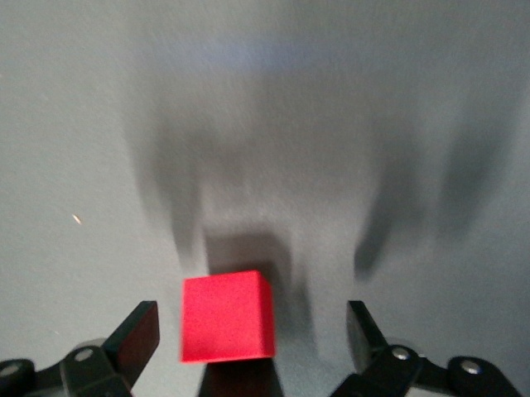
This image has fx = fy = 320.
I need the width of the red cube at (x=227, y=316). About 4.3 centimetres
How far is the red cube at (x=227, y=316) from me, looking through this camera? About 13.8 centimetres
